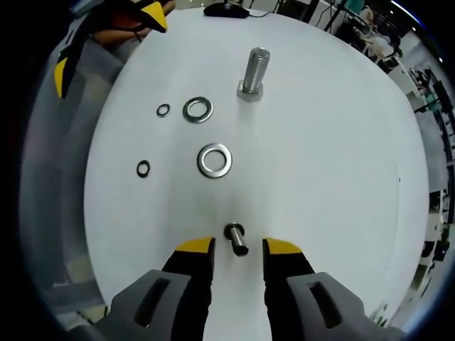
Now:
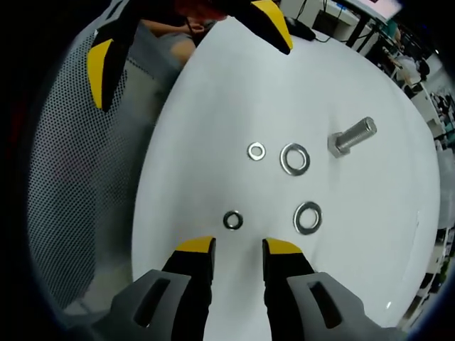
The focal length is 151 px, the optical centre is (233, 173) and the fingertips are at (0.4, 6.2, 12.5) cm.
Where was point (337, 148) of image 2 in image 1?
[245, 91]
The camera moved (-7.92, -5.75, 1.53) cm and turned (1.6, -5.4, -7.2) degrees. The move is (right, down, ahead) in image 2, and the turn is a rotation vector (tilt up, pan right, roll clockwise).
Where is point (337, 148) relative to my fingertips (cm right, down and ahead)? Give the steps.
Match in image 1: (245, 91)
Lens distortion: too large to triangulate
Depth ~ 14.6 cm
Right of the camera ~ 12.3 cm
Down from the camera ~ -3.1 cm
Offset = (right, down, depth) - fingertips = (12.3, -3.1, 14.6) - (0.4, 6.2, 12.5) = (11.9, -9.3, 2.1) cm
Between the fingers? no
